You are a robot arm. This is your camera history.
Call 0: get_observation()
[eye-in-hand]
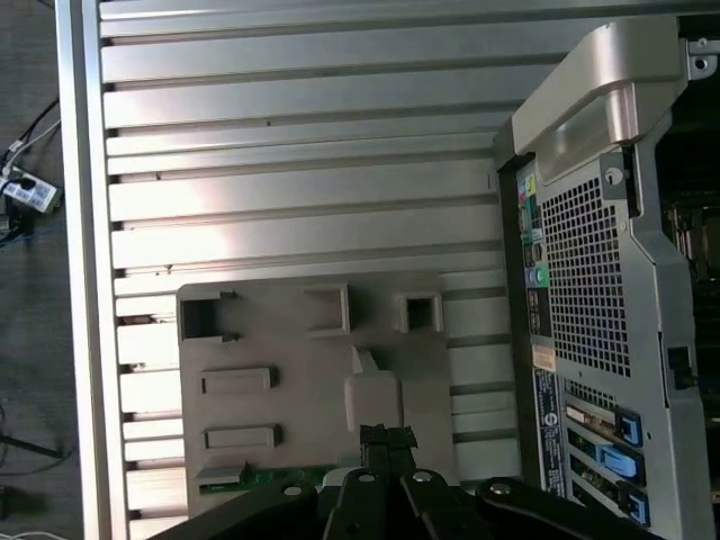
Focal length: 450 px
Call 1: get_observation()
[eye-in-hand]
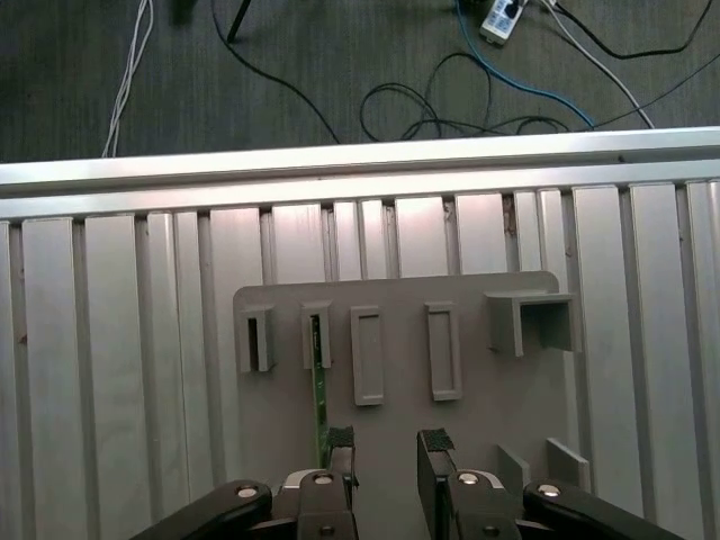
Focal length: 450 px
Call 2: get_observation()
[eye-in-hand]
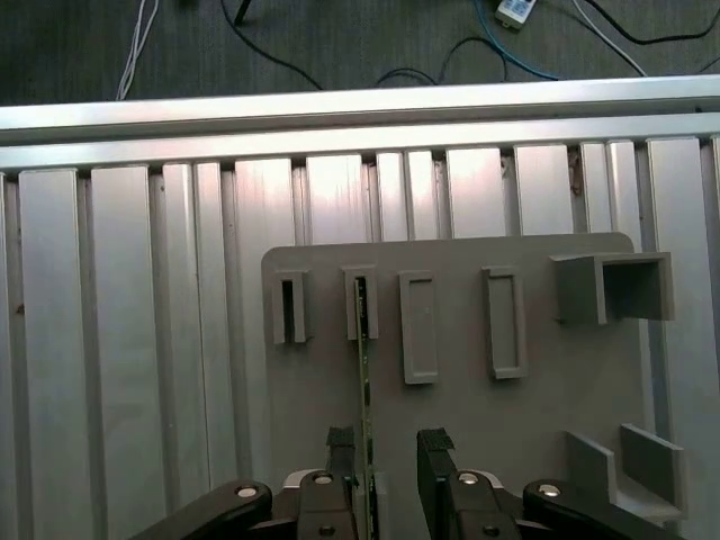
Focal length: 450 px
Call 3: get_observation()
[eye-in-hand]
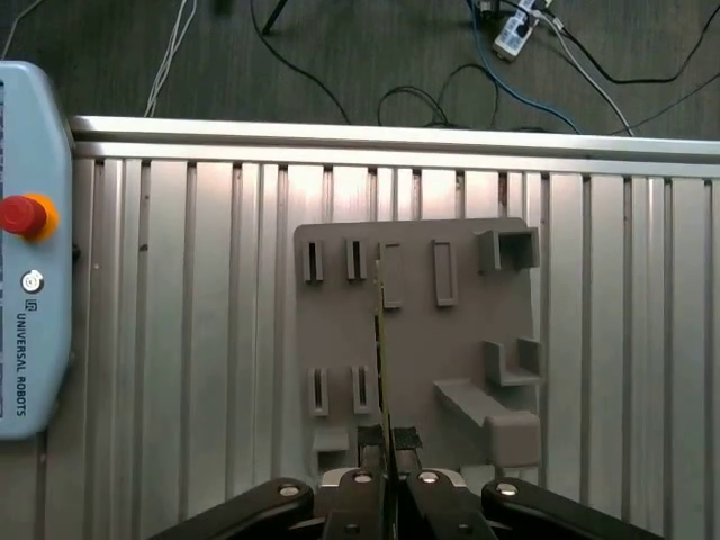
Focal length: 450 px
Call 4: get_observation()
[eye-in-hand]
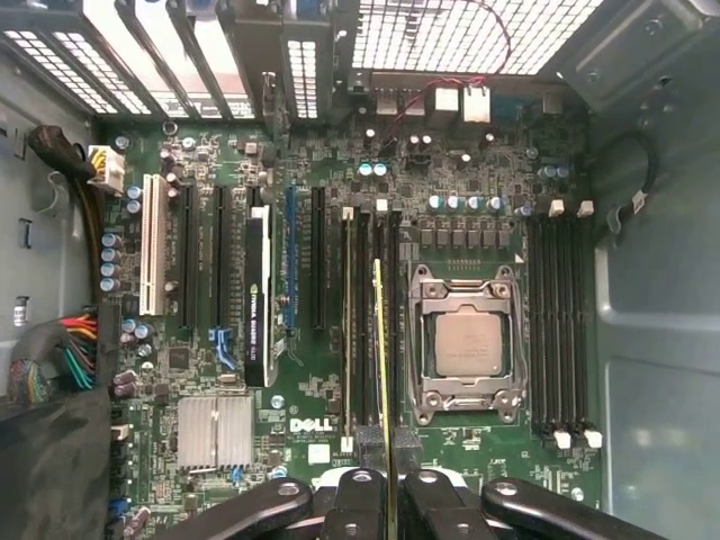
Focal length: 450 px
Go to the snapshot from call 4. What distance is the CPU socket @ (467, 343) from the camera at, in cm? 28.4cm
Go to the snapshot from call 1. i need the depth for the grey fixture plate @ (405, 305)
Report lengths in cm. 28.0cm
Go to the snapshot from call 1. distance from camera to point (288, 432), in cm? 27.6cm
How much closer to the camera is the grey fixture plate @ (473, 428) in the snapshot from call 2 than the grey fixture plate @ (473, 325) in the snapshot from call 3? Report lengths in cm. 15.1cm
